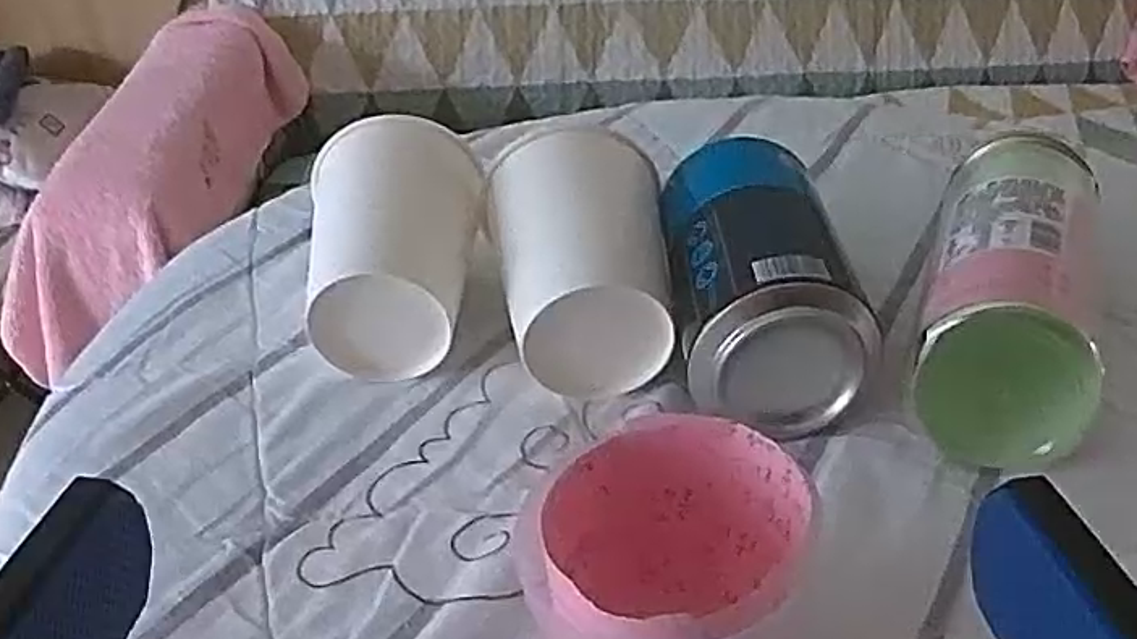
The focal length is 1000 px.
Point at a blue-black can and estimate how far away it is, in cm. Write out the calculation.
Pixel: (778, 319)
Edge pixels: (679, 300), (852, 273)
Size in pixels = √((852 - 679)² + (300 - 273)²) = 175 px
Actual size ≈ 5.6 cm
Depth = focal length × actual size / size in pixels = 1000 × 5.6 / 175 = 32.0 cm
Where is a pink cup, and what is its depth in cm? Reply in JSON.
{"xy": [660, 552], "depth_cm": 22.9}
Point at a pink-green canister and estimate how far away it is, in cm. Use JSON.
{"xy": [1011, 377], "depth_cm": 27.5}
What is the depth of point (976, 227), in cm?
31.5
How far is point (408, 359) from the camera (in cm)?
34.6
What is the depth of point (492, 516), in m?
0.288
